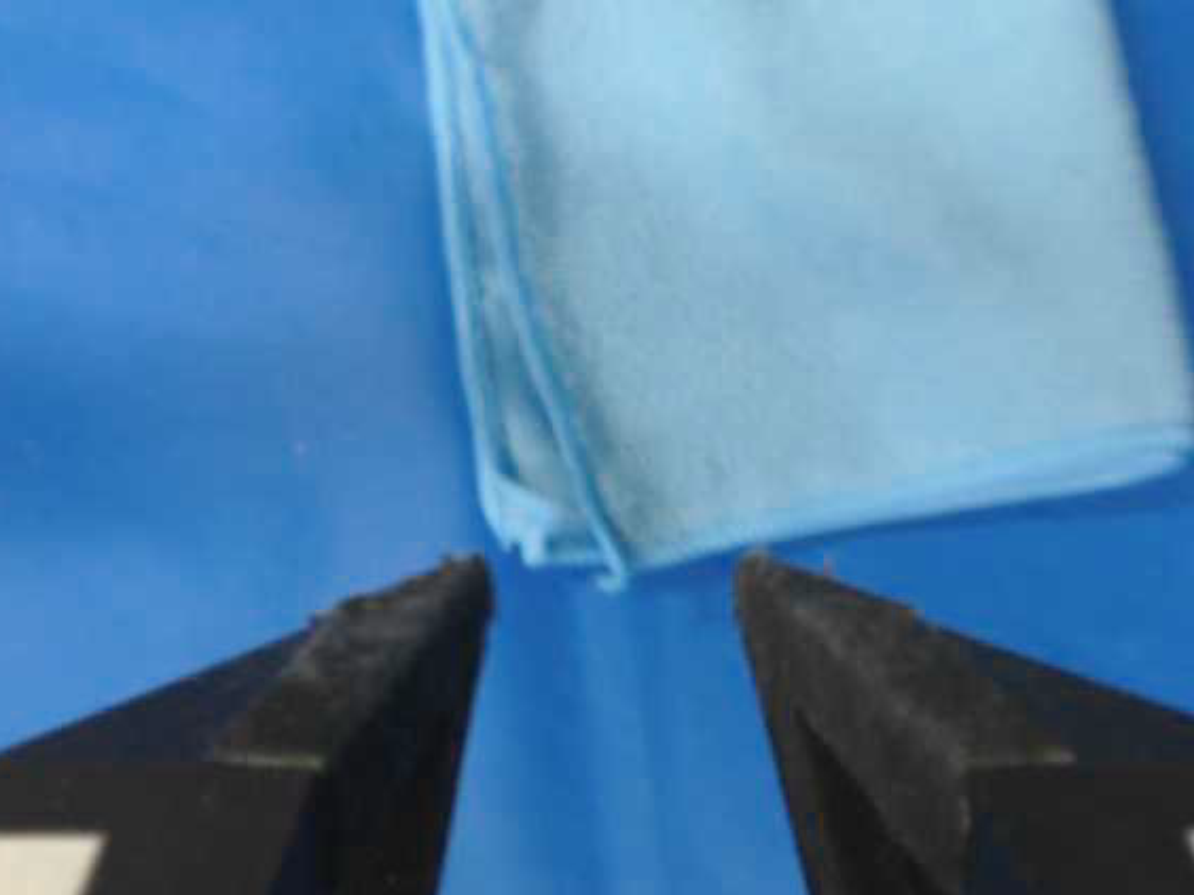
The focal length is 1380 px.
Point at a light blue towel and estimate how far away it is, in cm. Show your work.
Pixel: (809, 265)
Opposite edges: (453, 298), (1152, 204)
Span in the image = √((1152 - 453)² + (298 - 204)²) = 705 px
Physical span ≈ 14.8 cm
Distance from the camera = focal length · physical span / span in the image = 1380 · 14.8 / 705 = 29.0 cm
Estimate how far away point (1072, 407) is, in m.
0.282
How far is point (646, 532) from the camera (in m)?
0.284
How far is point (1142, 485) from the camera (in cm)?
28.4
